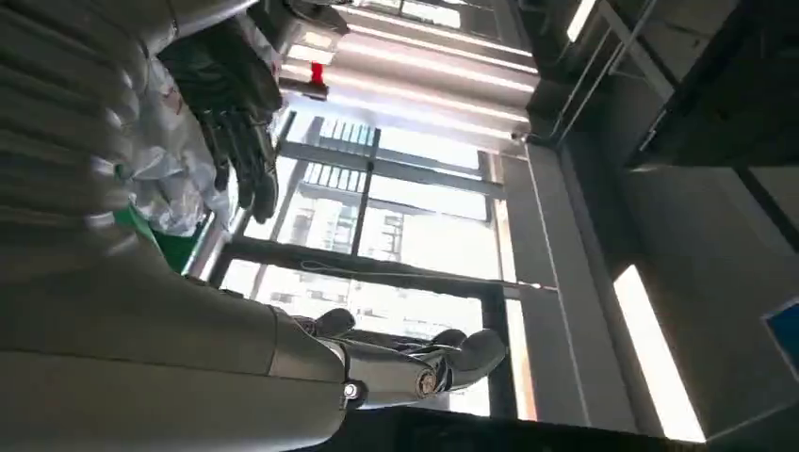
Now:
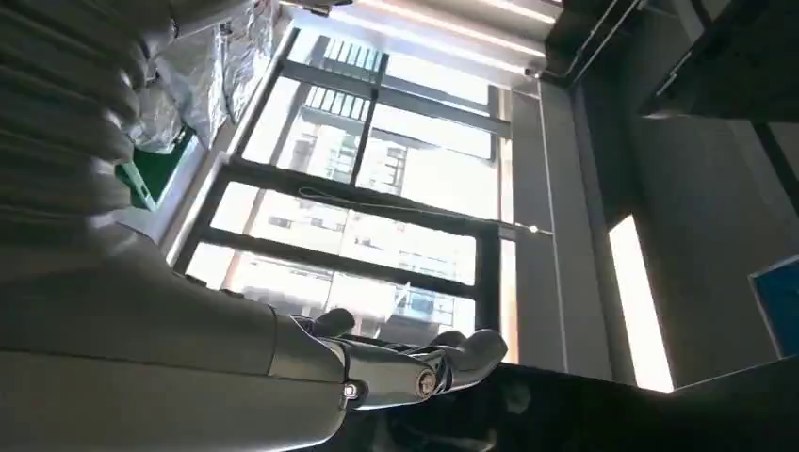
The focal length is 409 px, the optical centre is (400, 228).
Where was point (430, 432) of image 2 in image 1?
out of view
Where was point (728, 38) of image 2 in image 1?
[697, 96]
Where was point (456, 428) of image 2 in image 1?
out of view
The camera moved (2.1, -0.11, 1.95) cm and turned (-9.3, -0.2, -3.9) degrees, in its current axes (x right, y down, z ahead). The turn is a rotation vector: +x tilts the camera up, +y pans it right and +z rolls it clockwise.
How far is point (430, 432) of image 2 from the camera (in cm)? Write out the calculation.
Match in image 1: out of view, so can't triangulate
Depth by eye: about 38.6 cm
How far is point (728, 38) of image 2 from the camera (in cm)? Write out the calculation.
Match in image 1: (697, 96)
Lens distortion: small
With the camera's turn undone = (697, 96) rotated by (9.3, 0.2, 3.9) degrees = (730, 40)
Shift in x = 730 - 728 = 2 px, too small to triangulate
Depth by eye: about 86.7 cm
